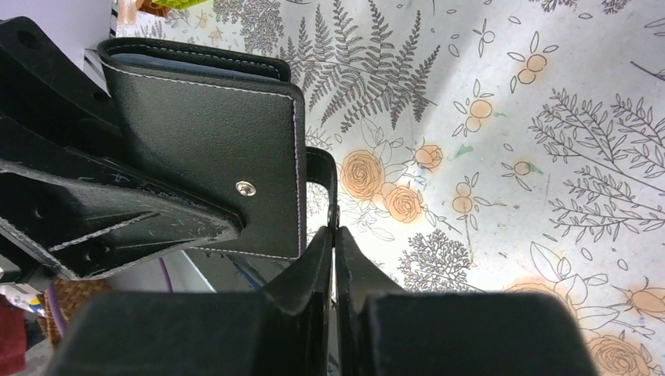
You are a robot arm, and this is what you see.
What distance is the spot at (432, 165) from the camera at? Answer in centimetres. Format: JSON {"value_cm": 23.0}
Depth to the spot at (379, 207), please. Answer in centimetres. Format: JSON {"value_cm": 26.0}
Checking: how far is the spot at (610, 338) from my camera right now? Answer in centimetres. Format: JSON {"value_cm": 18.2}
